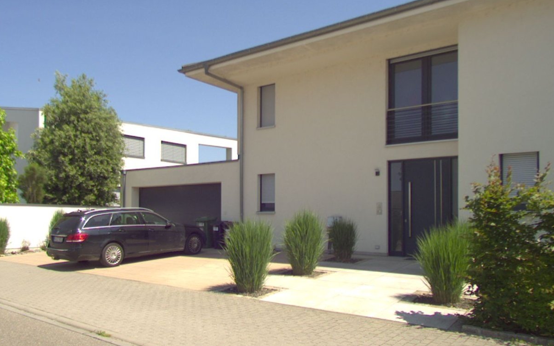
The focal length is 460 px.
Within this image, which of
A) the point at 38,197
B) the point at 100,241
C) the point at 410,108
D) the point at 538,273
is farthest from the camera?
the point at 38,197

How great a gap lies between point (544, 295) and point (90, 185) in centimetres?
1603

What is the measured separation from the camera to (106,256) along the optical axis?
37.1 feet

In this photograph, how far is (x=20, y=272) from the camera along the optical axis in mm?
10678

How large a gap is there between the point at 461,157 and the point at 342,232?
3412 millimetres

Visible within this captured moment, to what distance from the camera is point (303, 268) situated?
991 cm

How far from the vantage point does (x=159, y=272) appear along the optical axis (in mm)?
10582

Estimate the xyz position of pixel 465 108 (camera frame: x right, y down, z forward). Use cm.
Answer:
(412, -136, 1092)

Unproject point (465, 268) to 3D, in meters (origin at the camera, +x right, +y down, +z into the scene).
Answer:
(2.86, 1.43, 7.37)

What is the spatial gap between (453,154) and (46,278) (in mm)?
10150

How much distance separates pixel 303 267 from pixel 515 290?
4.58 meters

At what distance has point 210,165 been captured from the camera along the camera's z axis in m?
16.3

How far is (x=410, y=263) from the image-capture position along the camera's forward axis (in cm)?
1108

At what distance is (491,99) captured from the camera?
10.6 meters

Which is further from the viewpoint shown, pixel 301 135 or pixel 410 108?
pixel 301 135

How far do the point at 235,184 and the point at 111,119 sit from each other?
24.4 feet

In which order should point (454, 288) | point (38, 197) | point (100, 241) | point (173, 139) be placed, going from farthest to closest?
point (173, 139)
point (38, 197)
point (100, 241)
point (454, 288)

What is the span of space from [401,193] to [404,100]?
2.40 meters

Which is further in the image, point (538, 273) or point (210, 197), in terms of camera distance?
point (210, 197)

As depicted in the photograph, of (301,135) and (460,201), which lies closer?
(460,201)

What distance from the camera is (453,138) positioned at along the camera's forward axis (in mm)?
11934

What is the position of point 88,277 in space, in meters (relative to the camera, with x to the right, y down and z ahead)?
(-4.35, 2.34, 10.08)

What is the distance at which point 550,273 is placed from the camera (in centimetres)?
588
